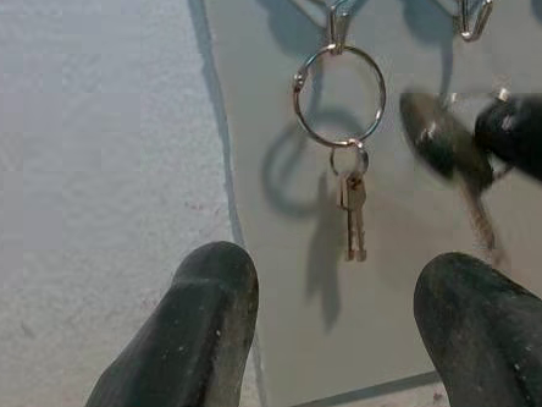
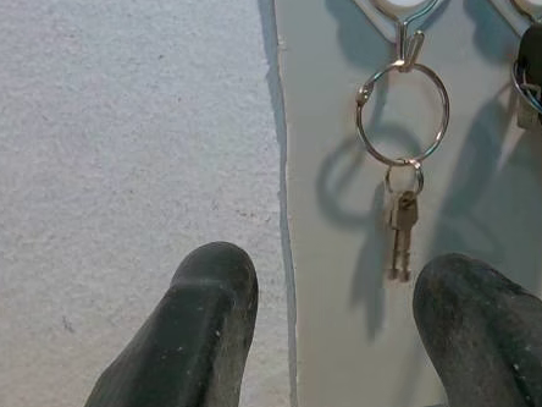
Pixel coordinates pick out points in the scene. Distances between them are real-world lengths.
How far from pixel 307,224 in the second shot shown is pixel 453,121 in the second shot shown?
7.6 cm

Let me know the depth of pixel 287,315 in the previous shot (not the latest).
22.8 cm

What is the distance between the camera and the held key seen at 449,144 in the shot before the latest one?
14.1 cm

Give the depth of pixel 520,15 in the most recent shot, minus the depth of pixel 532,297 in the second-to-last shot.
12.5 cm

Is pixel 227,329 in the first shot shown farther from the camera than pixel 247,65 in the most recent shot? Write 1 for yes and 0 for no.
0

